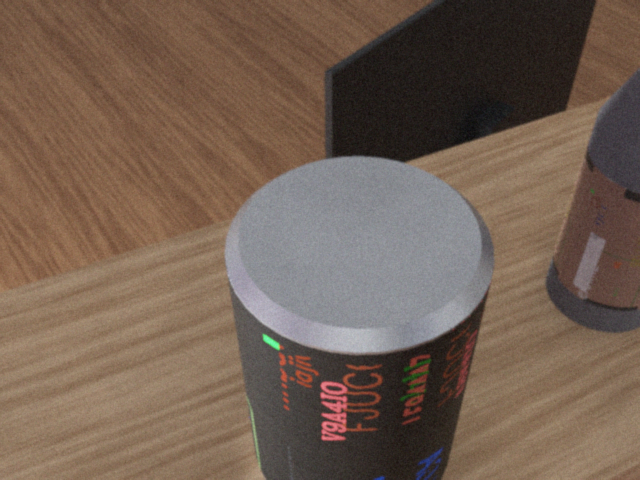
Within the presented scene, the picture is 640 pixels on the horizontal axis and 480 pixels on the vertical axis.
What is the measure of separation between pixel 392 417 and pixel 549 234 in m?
0.186

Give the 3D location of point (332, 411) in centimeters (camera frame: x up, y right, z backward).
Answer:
(-4.6, 0.3, -19.3)

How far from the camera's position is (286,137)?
1.274m

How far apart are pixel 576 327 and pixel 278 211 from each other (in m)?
0.169

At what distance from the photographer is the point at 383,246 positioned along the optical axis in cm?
19.2

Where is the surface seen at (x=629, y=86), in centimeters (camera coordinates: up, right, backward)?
(5.4, 10.8, -25.1)

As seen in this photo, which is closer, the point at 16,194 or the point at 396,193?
the point at 396,193

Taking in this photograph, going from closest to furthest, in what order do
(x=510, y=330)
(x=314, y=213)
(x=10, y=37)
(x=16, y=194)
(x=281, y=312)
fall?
(x=281, y=312) < (x=314, y=213) < (x=510, y=330) < (x=16, y=194) < (x=10, y=37)

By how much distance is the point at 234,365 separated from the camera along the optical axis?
11.71 inches

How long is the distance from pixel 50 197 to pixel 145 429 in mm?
977

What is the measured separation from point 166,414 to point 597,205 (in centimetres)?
18.5

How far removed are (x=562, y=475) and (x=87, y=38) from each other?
4.870ft

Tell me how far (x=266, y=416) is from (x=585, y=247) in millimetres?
149

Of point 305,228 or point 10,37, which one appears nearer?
point 305,228

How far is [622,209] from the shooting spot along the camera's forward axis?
26.2 centimetres

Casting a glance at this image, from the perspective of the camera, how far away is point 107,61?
4.790 ft

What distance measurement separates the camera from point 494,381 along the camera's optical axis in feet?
0.953

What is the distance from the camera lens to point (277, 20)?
61.79 inches

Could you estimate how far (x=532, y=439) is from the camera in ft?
0.892

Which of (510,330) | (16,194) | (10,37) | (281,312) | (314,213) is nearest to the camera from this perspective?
(281,312)

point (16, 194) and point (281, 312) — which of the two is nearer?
point (281, 312)

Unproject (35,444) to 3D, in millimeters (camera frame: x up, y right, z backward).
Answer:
(-78, -109, -273)

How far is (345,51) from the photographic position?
1.475 metres
